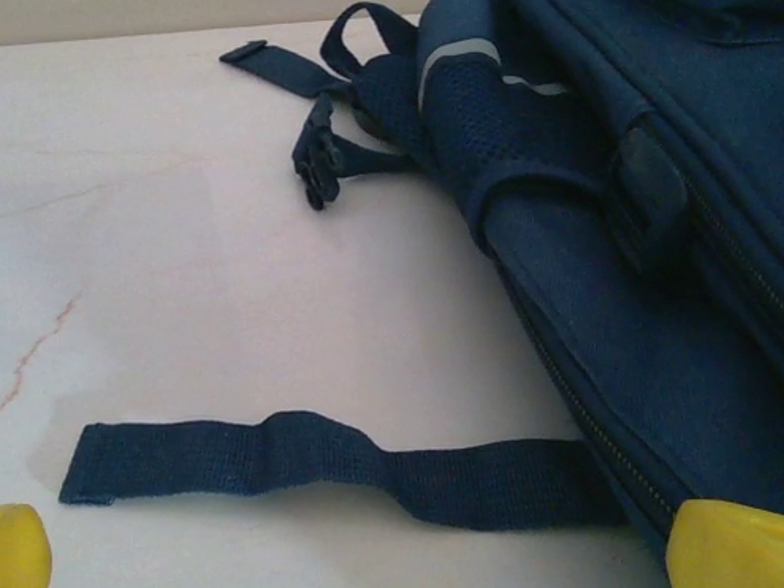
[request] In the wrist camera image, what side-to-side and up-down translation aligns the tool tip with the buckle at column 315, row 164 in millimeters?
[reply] Left by 16 mm, then up by 9 mm
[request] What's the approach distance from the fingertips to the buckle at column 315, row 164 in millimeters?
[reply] 187 mm
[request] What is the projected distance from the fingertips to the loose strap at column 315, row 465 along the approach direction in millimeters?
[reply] 61 mm
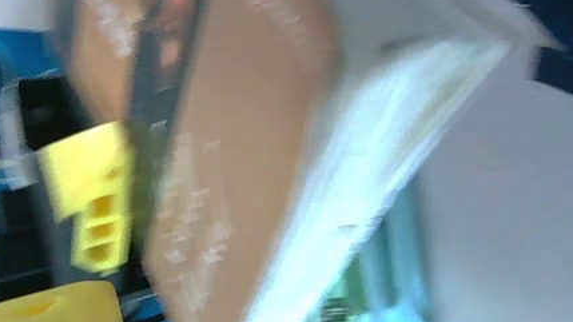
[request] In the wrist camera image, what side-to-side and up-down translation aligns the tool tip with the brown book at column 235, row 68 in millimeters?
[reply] Left by 29 mm, then up by 26 mm
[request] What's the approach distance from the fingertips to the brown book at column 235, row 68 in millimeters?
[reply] 53 mm
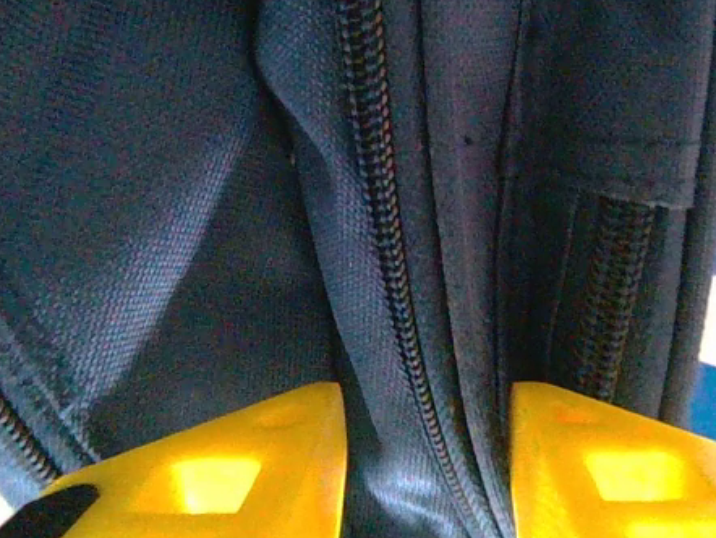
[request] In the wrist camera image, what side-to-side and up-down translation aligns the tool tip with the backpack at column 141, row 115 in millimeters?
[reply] Left by 41 mm, then up by 40 mm
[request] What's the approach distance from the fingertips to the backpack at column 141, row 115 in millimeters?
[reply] 17 mm
